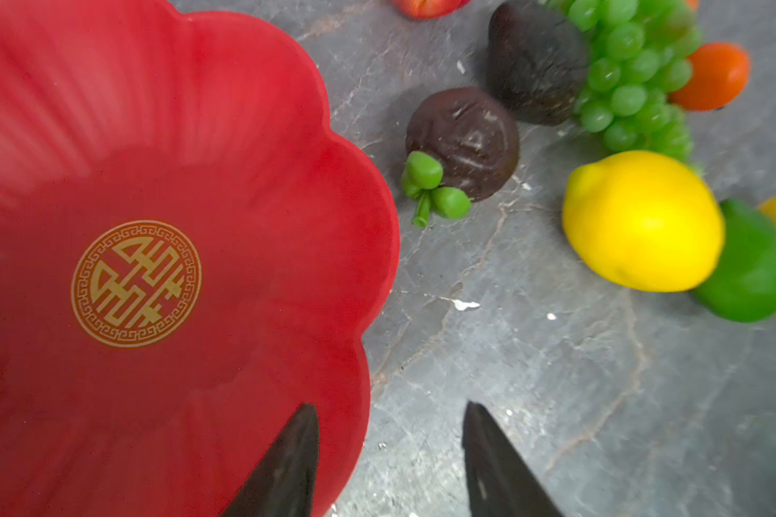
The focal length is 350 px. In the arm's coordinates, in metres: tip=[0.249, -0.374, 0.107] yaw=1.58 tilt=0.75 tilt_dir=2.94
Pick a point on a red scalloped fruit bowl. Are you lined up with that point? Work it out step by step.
Red scalloped fruit bowl: at (145, 230)
Going straight down, the gripper lands at: (365, 387)
Error right in the picture ≈ -0.112 m
Error up in the picture ≈ 0.068 m
Picture right, in the arm's axes = (cos(yaw), sin(yaw)) = (cos(1.58), sin(1.58)) = (-0.009, 1.000)
Picture up, in the arm's axes = (-sin(yaw), cos(yaw)) = (-1.000, -0.009)
Move = error right * picture right + error up * picture up = -0.112 * (-0.009, 1.000) + 0.068 * (-1.000, -0.009) = (-0.067, -0.113) m
Goal = tip + move = (0.249, -0.374) + (-0.067, -0.113) = (0.182, -0.487) m
Length of the move = sqrt((-0.067)^2 + (-0.113)^2) = 0.131 m
Lined up (within 0.02 m)? 0.131 >= 0.02, so no
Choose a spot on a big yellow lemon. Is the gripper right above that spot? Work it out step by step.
Big yellow lemon: at (642, 213)
Going straight down, the gripper lands at: (365, 387)
Error right in the picture ≈ 0.141 m
Error up in the picture ≈ 0.073 m
Picture right, in the arm's axes = (cos(yaw), sin(yaw)) = (cos(1.58), sin(1.58)) = (-0.009, 1.000)
Picture up, in the arm's axes = (-sin(yaw), cos(yaw)) = (-1.000, -0.009)
Move = error right * picture right + error up * picture up = 0.141 * (-0.009, 1.000) + 0.073 * (-1.000, -0.009) = (-0.074, 0.140) m
Goal = tip + move = (0.249, -0.374) + (-0.074, 0.140) = (0.175, -0.234) m
Length of the move = sqrt((-0.074)^2 + 0.140^2) = 0.158 m
Lined up (within 0.02 m)? 0.158 >= 0.02, so no
